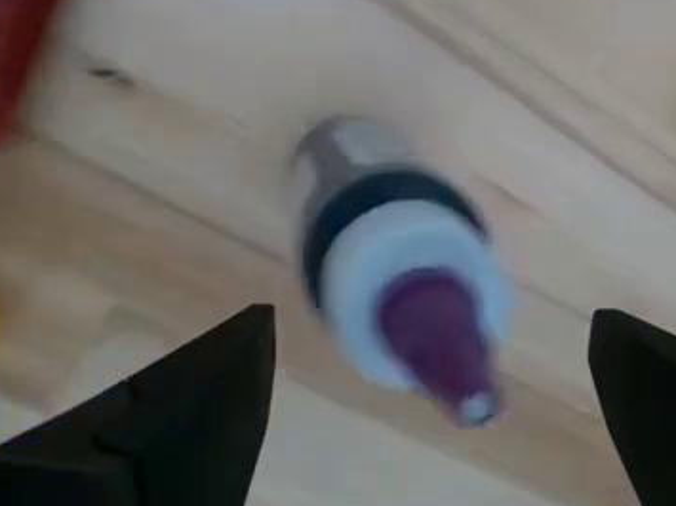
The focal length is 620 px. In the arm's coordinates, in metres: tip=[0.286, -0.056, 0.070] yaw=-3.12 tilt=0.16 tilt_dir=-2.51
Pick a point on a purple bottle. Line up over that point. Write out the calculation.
Purple bottle: at (397, 271)
Spot straight below the gripper: (437, 331)
Error right in the picture ≈ -0.010 m
Error up in the picture ≈ 0.016 m
Picture right, in the arm's axes = (cos(yaw), sin(yaw)) = (cos(-3.12), sin(-3.12)) = (-1.000, -0.022)
Picture up, in the arm's axes = (-sin(yaw), cos(yaw)) = (0.022, -1.000)
Move = error right · picture right + error up · picture up = -0.010 · (-1.000, -0.022) + 0.016 · (0.022, -1.000) = (0.010, -0.016) m
Target = tip + move = (0.286, -0.056) + (0.010, -0.016) = (0.296, -0.072) m
Distance to move = √(0.010² + (-0.016)²) = 0.019 m
Lined up before moving (within 0.02 m)? 0.019 < 0.02, so yes
